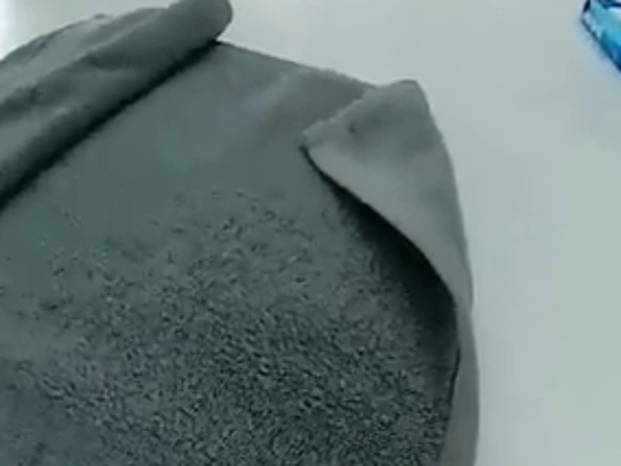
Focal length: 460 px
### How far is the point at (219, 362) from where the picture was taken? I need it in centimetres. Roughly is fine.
13

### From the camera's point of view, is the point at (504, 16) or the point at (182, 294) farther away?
point at (504, 16)

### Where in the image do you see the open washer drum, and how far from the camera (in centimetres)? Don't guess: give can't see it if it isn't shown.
can't see it

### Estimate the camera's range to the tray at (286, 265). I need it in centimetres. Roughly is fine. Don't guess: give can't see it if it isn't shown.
can't see it

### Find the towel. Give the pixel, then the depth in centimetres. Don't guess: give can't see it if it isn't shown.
(147, 305), 15 cm

